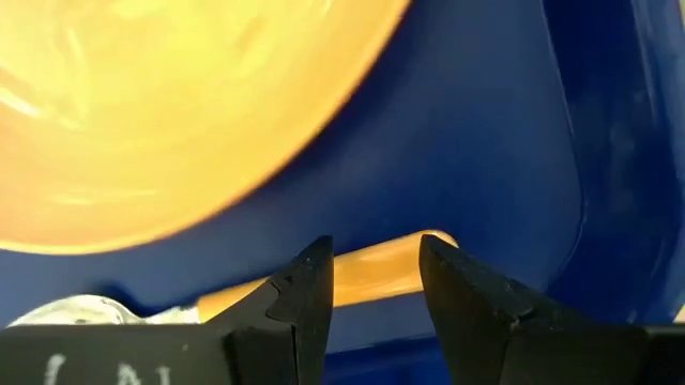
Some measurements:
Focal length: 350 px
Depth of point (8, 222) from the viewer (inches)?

Approximately 5.1 inches.

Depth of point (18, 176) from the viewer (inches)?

Approximately 5.4 inches.

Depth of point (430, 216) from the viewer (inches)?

Approximately 5.3 inches.

